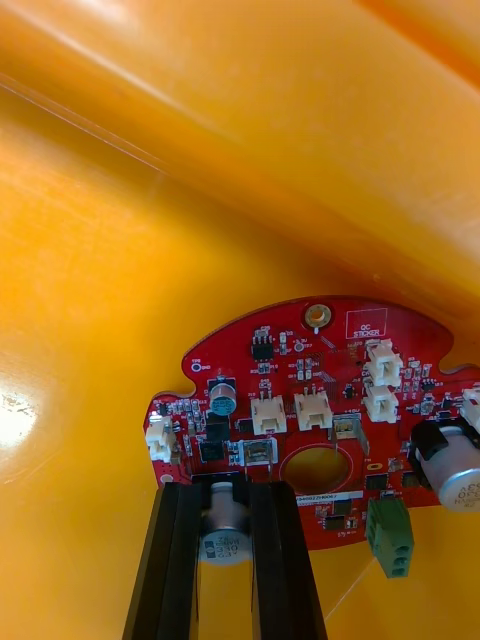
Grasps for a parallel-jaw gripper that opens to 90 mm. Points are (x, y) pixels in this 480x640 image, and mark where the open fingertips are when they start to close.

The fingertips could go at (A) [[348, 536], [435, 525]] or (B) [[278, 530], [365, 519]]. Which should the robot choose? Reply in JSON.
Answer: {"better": "A", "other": "misses"}

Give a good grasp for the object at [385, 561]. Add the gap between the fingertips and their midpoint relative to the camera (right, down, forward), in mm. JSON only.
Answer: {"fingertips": [[341, 546], [442, 544]], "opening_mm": 30, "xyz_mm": [47, 69, 114]}

